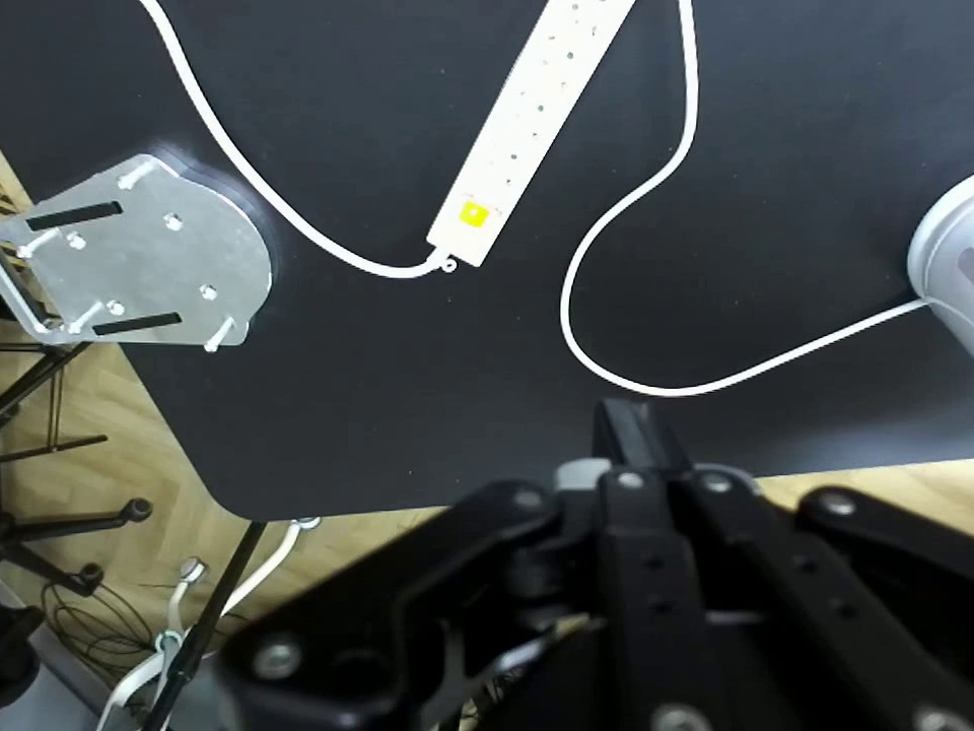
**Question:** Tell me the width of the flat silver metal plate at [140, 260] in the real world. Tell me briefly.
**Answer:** Roughly 16.7 centimetres.

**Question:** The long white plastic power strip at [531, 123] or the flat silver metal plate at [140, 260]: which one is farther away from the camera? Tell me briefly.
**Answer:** The flat silver metal plate, it's more distant.

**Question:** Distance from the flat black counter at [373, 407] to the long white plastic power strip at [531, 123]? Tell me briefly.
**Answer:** 34.7 centimetres or so.

